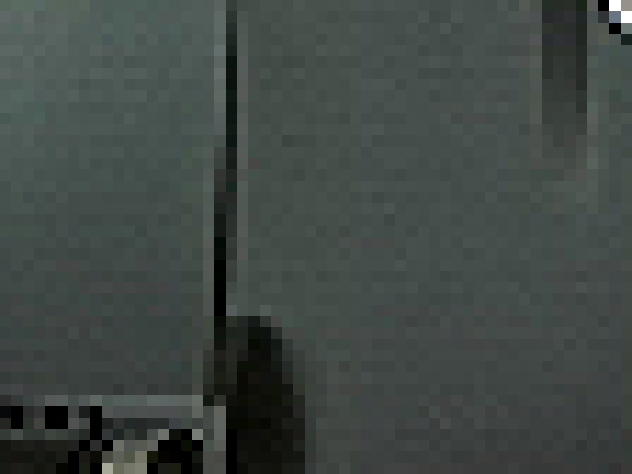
Question: I'd like the distance from the camera to the spot at pixel column 569, row 73. Give it in cm.
Answer: 43.5

Question: Verify: the spot at pixel column 445, row 457 has smaller depth from the camera than the spot at pixel column 141, row 50. Write 1 for yes and 0 for no.
Answer: 1

Question: Where along the depth axis is the spot at pixel column 73, row 174, counting from the camera? Give it in cm.
Answer: 48.2

Question: Range to the spot at pixel column 16, row 50? Give it in cm.
Answer: 50.2

Question: Work out how far the spot at pixel column 603, row 84 is from the spot at pixel column 445, row 28. Give it in cm.
Answer: 6.5

Question: Taking depth into account, what's the distance between the spot at pixel column 445, row 457 and the spot at pixel column 141, row 50? Give it in cm.
Answer: 23.5

Question: Less than 20 cm from the camera: is that where the spot at pixel column 445, row 28 is? Write 1 for yes and 0 for no.
Answer: 0

